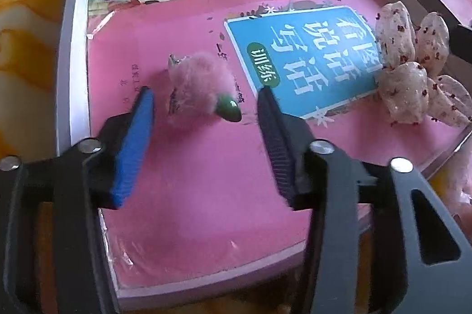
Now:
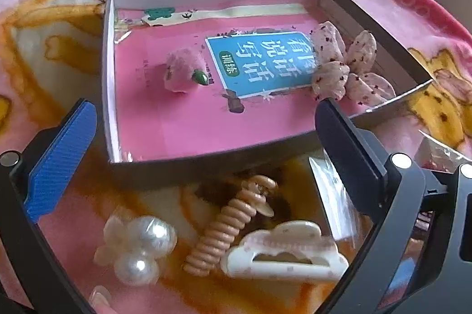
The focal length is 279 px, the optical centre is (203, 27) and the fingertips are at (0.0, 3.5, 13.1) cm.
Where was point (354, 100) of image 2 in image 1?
[429, 116]
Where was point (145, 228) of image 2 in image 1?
out of view
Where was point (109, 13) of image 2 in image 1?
out of view
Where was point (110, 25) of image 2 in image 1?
[80, 7]
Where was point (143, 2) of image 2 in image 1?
out of view
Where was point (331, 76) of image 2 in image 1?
[410, 87]
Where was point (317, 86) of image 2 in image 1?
[392, 103]
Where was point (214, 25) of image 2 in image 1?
out of view
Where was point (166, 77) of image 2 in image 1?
[170, 97]
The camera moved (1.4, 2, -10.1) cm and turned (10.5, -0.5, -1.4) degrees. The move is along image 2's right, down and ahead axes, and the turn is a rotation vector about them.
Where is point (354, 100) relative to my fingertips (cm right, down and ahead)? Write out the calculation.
In image 1: (429, 116)
Lens distortion: too large to triangulate
Estimated depth ≈ 22.1 cm
Right of the camera ≈ 13.8 cm
Down from the camera ≈ 6.7 cm
From the fingertips = (right, down, depth) - fingertips = (13.8, 6.7, 22.1) - (0.0, 3.5, 13.1) = (13.8, 3.2, 9.0) cm
Between the fingers? no
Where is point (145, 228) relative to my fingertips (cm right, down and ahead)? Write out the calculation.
In image 1: out of view, so can't triangulate
Estimated depth ≈ 11.4 cm
Right of the camera ≈ -3.0 cm
Down from the camera ≈ 10.4 cm
From the fingertips = (right, down, depth) - fingertips = (-3.0, 10.4, 11.4) - (0.0, 3.5, 13.1) = (-3.0, 6.9, -1.7) cm
Between the fingers? no
